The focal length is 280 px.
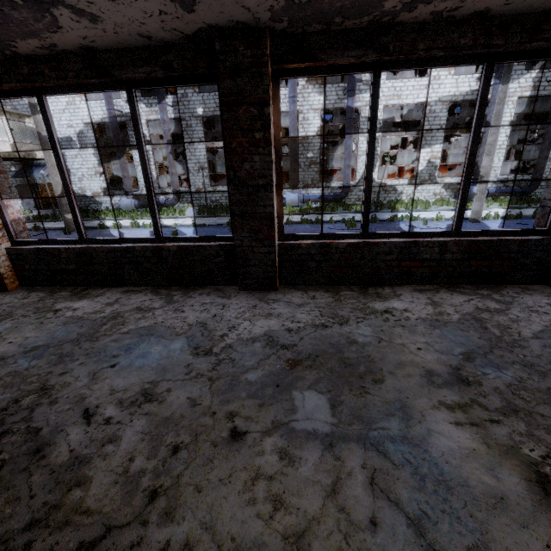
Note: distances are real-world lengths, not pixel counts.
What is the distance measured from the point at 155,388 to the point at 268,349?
109 cm

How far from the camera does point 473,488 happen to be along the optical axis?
1.56 metres

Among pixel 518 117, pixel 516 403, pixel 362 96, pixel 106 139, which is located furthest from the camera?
pixel 518 117

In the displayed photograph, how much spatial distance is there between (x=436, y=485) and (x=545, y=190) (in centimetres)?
456

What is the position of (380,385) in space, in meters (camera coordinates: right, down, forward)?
(0.89, 0.93, 2.32)

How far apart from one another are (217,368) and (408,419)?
1637mm

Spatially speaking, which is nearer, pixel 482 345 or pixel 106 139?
pixel 482 345

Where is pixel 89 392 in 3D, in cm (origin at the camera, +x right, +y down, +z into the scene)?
(-161, 101, 238)

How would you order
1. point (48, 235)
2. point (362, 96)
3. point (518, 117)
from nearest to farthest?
point (48, 235) < point (362, 96) < point (518, 117)

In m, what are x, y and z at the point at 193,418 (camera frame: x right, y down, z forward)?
(-0.62, 1.08, 2.08)

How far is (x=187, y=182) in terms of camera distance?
84.6 ft

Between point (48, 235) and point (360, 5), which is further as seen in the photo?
point (48, 235)

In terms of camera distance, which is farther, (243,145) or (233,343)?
(243,145)

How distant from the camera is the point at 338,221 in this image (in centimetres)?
1539

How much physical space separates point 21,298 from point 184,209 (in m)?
18.9

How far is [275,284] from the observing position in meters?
4.16

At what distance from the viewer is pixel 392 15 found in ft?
9.61

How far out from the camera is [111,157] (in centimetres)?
2541

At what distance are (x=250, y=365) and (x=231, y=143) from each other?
2.71 metres

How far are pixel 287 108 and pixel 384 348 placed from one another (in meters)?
22.0

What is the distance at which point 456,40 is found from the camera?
10.2 feet

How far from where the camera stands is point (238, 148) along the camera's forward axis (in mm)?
3520

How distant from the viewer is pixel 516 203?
18750mm
